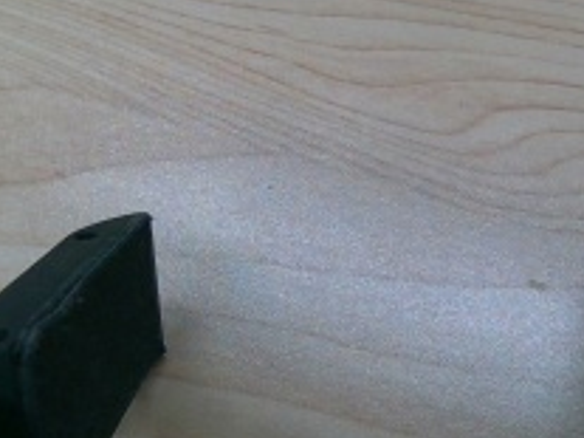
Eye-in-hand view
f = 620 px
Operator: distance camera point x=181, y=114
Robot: 12.4 cm.
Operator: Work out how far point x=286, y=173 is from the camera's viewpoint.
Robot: 11.6 cm.
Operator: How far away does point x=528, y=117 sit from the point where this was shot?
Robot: 11.8 cm.
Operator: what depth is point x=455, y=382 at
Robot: 9.6 cm.
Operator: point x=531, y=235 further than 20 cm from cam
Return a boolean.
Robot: False
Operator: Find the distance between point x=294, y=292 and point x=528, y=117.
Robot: 5.8 cm.
